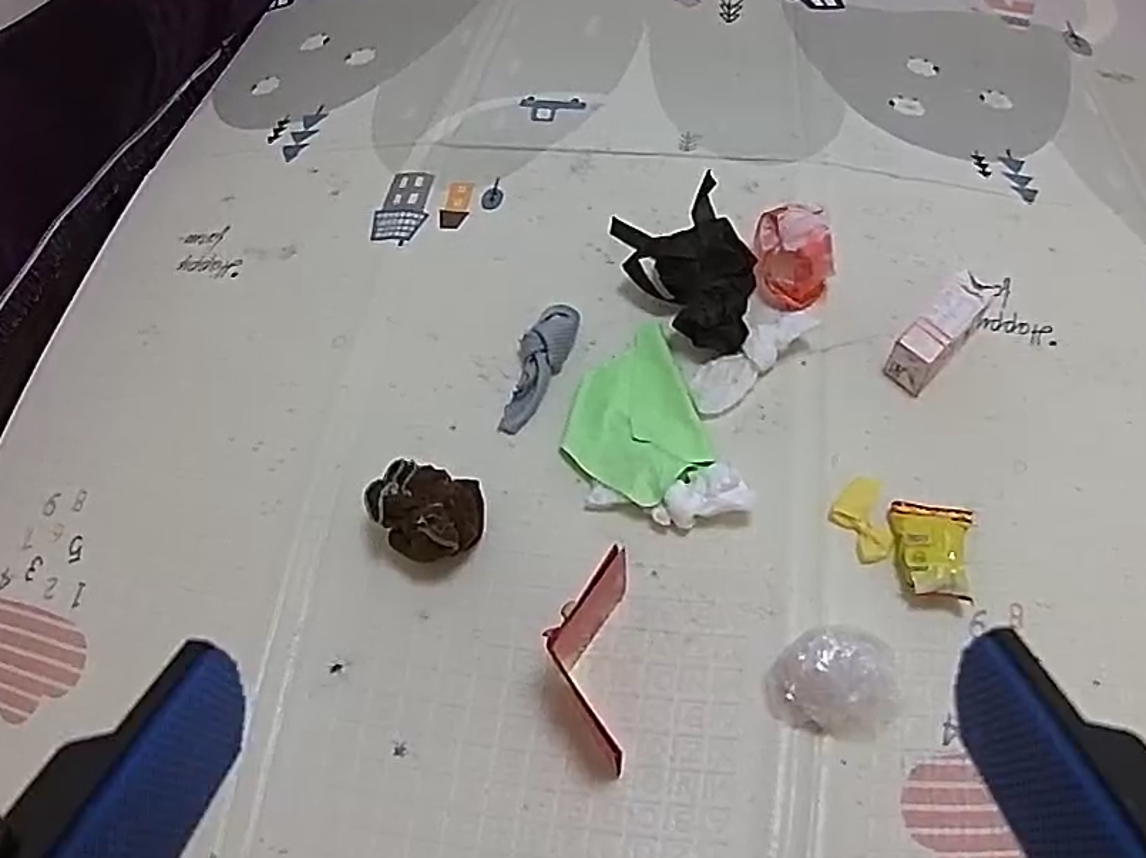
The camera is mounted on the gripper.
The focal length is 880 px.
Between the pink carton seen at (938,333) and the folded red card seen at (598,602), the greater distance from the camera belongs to the pink carton.
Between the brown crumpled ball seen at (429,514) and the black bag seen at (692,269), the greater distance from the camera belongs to the black bag.
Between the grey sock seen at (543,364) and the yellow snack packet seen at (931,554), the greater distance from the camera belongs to the grey sock.
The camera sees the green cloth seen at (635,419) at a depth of 70 cm.
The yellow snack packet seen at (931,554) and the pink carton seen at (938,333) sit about 19 cm from each other.
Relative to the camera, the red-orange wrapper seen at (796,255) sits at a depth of 73 cm.
